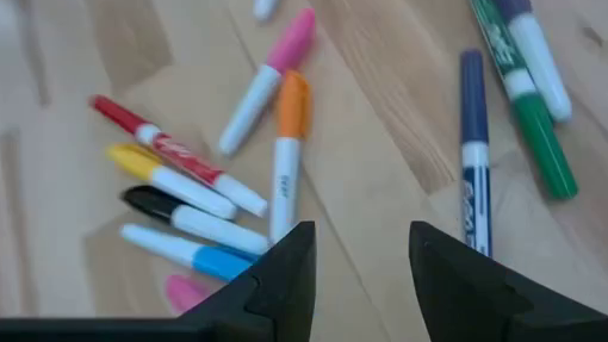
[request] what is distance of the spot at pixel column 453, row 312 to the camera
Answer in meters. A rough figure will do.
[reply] The spot at pixel column 453, row 312 sits about 0.08 meters away.
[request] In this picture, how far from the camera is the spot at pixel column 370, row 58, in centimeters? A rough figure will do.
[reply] It's 20 centimeters away.
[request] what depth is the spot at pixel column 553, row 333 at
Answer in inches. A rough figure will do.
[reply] 2 inches or so.
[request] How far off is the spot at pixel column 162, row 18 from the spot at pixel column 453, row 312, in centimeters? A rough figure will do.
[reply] Looks like 25 centimeters.
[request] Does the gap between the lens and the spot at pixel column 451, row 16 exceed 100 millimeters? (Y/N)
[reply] Y.
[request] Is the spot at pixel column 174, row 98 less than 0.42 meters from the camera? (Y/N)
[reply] Y.
